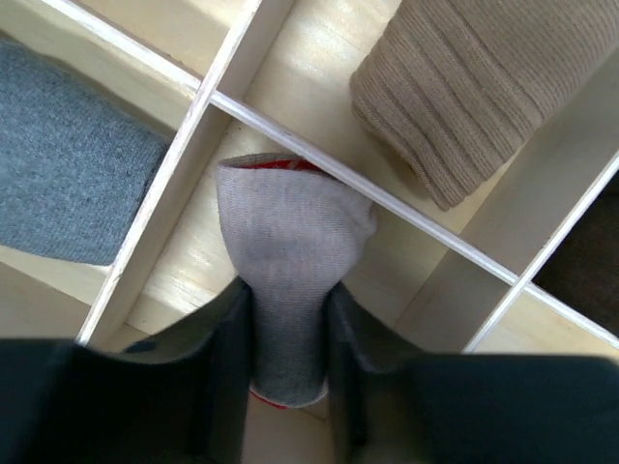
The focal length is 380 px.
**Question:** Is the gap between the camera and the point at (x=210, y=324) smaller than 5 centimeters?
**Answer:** no

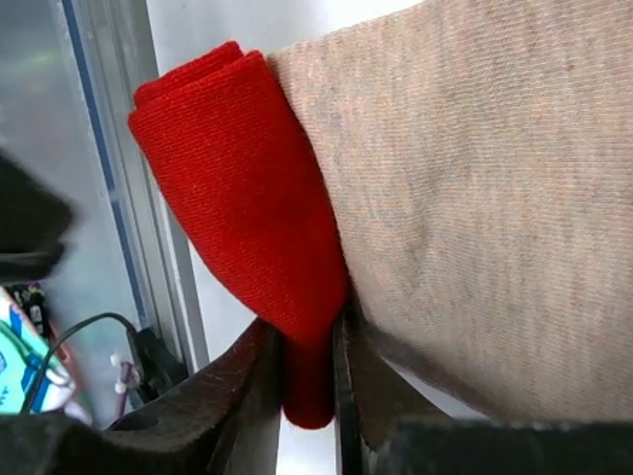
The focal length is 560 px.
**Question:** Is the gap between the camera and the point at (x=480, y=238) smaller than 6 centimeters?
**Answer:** no

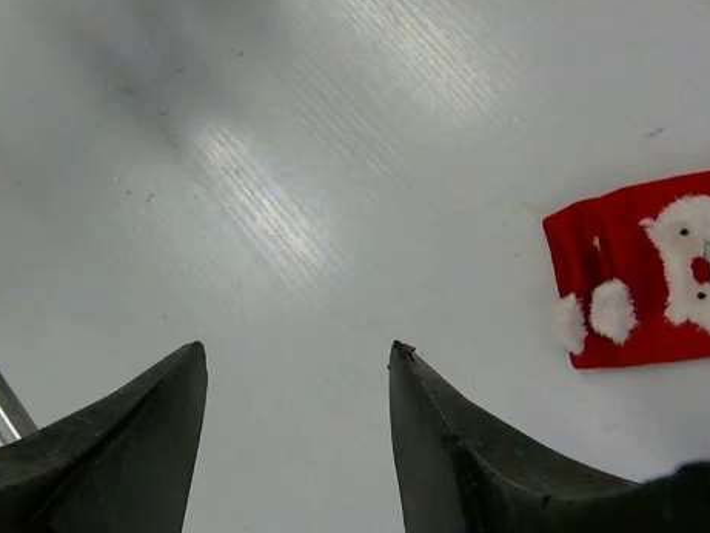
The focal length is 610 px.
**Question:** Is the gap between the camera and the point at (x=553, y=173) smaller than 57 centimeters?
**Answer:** yes

